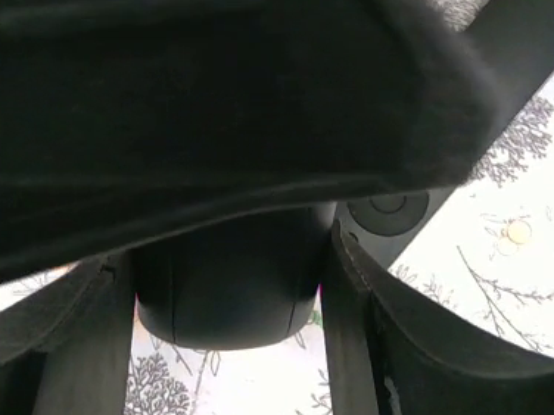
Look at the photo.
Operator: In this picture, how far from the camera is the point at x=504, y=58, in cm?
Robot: 23 cm
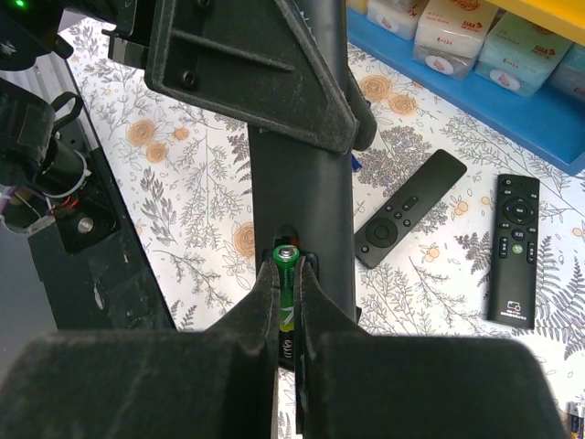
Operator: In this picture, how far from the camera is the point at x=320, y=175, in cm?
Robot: 15 cm
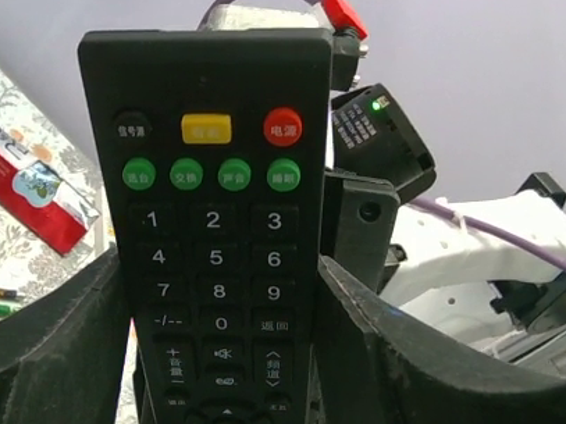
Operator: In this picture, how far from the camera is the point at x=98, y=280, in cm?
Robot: 12 cm
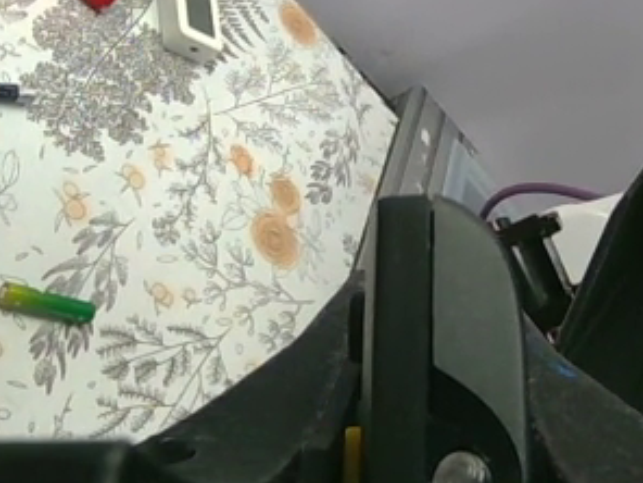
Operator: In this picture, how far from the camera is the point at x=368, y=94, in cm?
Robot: 72 cm
